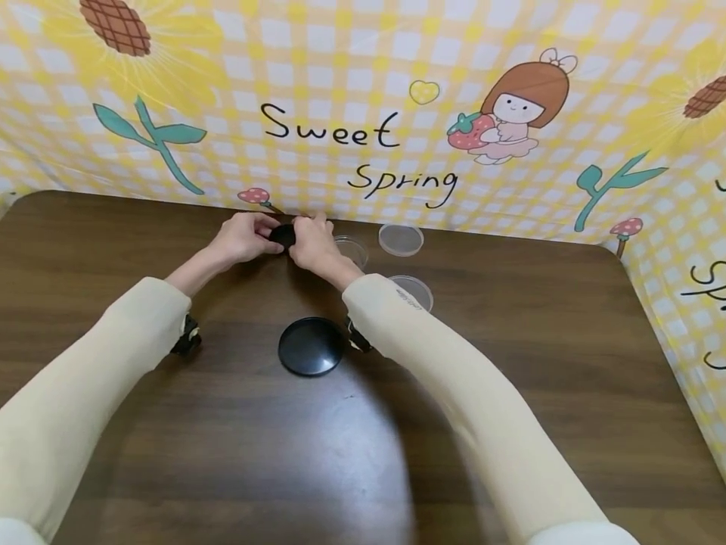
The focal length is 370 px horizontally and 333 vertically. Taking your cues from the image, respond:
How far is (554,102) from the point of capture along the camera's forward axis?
40.5cm

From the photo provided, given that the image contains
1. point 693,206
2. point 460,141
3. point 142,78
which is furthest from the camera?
point 693,206

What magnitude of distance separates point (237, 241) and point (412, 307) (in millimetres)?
241

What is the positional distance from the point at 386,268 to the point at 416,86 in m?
0.288

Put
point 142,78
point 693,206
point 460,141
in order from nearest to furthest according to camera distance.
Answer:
point 142,78 → point 460,141 → point 693,206

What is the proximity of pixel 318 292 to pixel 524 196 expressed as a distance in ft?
1.137

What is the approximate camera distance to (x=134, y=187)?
570mm

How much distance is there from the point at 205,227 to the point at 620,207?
0.668 m

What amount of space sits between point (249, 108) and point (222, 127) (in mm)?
52

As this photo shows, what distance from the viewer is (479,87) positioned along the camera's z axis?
1.281ft

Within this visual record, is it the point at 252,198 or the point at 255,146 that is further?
the point at 252,198

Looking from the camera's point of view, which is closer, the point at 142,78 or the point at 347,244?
the point at 142,78

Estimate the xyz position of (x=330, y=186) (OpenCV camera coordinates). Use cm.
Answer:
(-4.6, -13.8, 54.0)

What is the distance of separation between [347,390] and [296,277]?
19.5 centimetres

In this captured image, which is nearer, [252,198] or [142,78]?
[142,78]

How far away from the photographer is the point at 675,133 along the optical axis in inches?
18.01

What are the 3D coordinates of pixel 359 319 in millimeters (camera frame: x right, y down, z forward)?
(-3, 55, 389)

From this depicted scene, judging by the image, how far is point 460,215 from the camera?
1.988ft

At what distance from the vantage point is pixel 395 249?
0.606 meters

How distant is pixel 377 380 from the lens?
480 millimetres

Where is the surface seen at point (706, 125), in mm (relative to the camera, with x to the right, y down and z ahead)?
(432, -205, 451)

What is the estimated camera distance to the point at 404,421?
452mm

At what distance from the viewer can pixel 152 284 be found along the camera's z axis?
1.209 feet
